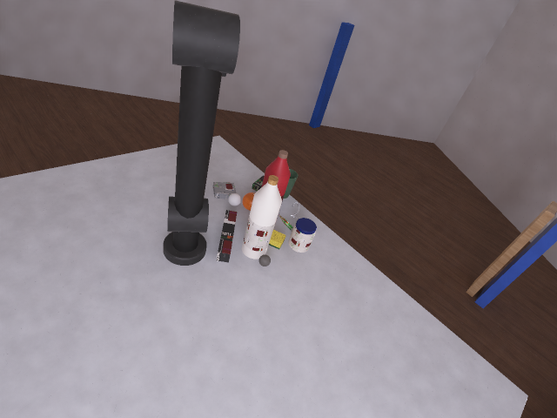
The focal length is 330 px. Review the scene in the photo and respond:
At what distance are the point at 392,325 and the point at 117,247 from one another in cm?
90.4

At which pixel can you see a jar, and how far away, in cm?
(302, 235), 114.6 cm

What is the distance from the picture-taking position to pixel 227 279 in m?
1.039

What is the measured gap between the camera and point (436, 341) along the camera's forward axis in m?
1.047

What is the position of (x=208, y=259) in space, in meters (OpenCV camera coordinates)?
(-0.230, 0.164, 1.084)

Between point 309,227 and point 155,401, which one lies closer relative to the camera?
point 155,401

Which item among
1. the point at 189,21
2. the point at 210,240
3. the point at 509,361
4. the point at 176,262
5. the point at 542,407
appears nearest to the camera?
the point at 189,21

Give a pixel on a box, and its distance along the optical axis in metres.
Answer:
[226,236], 1.119 metres

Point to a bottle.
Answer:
[262, 219]

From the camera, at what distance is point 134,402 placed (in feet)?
2.399

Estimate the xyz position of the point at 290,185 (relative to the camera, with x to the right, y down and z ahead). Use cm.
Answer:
(4.9, -10.0, 137.9)

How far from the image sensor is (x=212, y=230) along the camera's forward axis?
3.895ft

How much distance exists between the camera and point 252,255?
112.0 cm

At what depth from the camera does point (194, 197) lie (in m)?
0.881

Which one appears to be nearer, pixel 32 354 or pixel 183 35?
pixel 183 35

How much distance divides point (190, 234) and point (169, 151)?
2.113ft

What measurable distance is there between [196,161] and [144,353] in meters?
0.488

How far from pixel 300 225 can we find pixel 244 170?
0.497 m

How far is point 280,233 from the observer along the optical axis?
1.213 metres

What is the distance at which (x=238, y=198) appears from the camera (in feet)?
4.232
